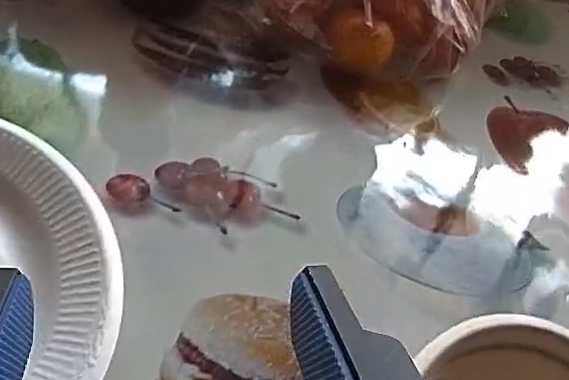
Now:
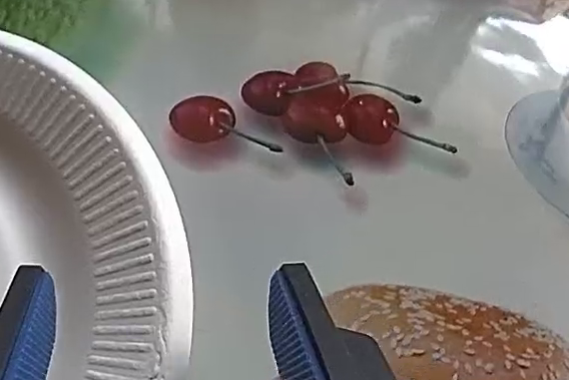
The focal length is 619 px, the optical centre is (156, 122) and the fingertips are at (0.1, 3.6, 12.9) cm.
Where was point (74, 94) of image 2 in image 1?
[50, 162]
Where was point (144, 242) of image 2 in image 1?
[96, 260]
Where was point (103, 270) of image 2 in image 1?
[66, 276]
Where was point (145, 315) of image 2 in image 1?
[93, 304]
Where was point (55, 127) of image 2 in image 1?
[35, 183]
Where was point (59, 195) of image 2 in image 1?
[37, 227]
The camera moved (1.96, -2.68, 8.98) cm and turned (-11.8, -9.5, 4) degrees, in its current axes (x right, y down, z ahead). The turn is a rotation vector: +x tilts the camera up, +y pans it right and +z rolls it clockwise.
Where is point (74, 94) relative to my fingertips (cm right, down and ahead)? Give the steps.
Match in image 1: (50, 162)
Lens distortion: small
With the camera's turn undone = (50, 162) rotated by (11.8, 9.5, -4) degrees = (152, 38)
Shift in x = 152 - 74 = 78 px
Pixels from centre = 152 - 156 = -4 px
Depth = (focal length × move right - pixels from centre × move ahead) / shift = (619 × 1.96 - (-4) × 8.98) / 78 = (1213.24 - (-35.92)) / 78 = 1249.16 / 78 = 16.0 cm
Right of the camera = (x - centre x) × depth / focal length = (74 - 156) × 16.0 / 619 = -2.1 cm
Down from the camera = (y - centre y) × depth / focal length = (94 - 122) × 16.0 / 619 = -0.7 cm
Offset = (right, down, depth) - fingertips = (-2.1, -0.7, 16.0) - (0.1, 3.6, 12.9) = (-2.2, -4.3, 3.1) cm
Between the fingers? no
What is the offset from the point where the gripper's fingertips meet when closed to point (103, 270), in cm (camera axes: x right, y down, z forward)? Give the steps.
Match in image 1: (66, 276)
Lens distortion: small
With the camera's turn undone = (66, 276) rotated by (11.8, 9.5, -4) degrees = (177, 147)
Shift in y = 147 - 270 = -123 px
Pixels from centre = 147 - 122 = 25 px
Depth = (focal length × move down - pixels from centre × move ahead) / shift = (619 × (-2.68) - 25 × 8.98) / (-123) = (-1658.92 - 224.5) / (-123) = -1883.42 / (-123) = 15.3 cm
Right of the camera = (x - centre x) × depth / focal length = (103 - 156) × 15.3 / 619 = -1.3 cm
Down from the camera = (y - centre y) × depth / focal length = (270 - 122) × 15.3 / 619 = 3.7 cm
Offset = (right, down, depth) - fingertips = (-1.3, 3.7, 15.3) - (0.1, 3.6, 12.9) = (-1.4, 0.1, 2.4) cm
Between the fingers? no
